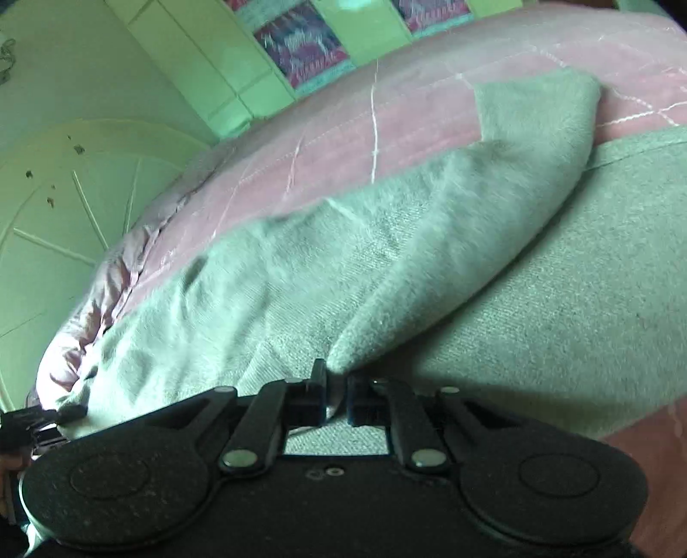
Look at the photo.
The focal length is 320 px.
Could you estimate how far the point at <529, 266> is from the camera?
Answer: about 13.3 centimeters
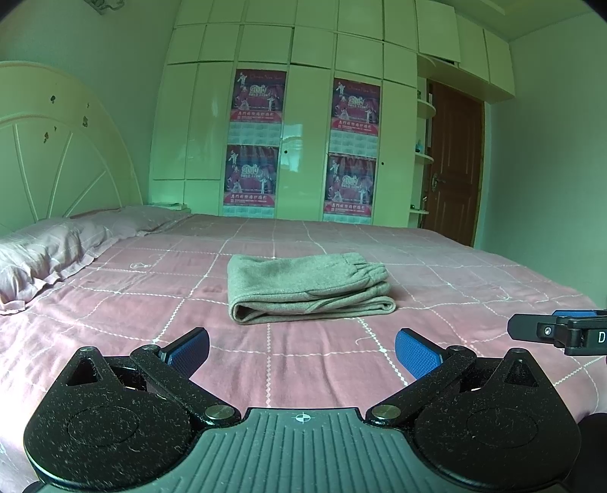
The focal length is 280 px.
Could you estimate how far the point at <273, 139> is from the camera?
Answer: about 199.2 centimeters
